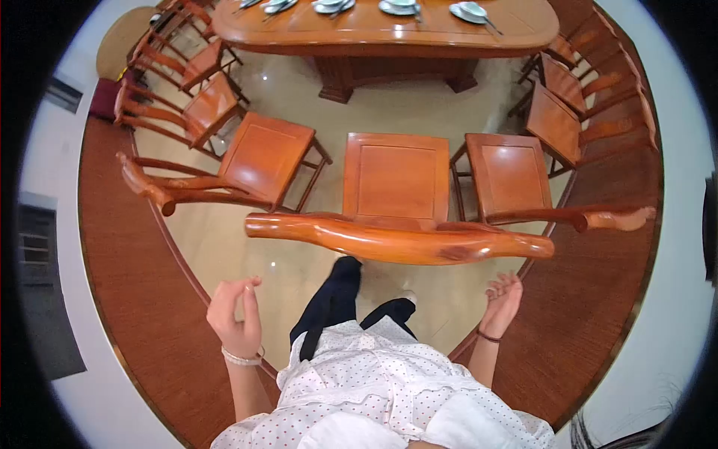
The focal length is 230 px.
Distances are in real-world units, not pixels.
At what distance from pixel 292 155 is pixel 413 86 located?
102.8 centimetres

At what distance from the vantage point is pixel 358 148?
0.91 m

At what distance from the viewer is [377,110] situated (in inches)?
56.80

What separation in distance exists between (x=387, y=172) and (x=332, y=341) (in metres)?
0.68

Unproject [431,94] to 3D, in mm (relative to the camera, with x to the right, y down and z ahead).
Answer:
(418, -933, 1352)

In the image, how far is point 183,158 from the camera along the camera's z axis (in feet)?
4.71

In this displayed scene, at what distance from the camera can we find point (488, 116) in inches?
53.95

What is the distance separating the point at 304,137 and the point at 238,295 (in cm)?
87.6

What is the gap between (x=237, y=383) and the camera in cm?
22.0

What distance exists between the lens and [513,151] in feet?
2.82

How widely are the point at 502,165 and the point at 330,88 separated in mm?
1099

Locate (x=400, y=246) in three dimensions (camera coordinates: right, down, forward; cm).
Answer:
(3.9, 2.2, 30.7)

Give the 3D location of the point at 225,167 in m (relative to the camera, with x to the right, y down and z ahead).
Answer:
(-0.713, -0.305, 0.928)

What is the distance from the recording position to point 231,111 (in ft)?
3.28

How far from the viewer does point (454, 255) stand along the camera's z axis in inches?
11.90

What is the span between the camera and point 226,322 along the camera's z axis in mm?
192
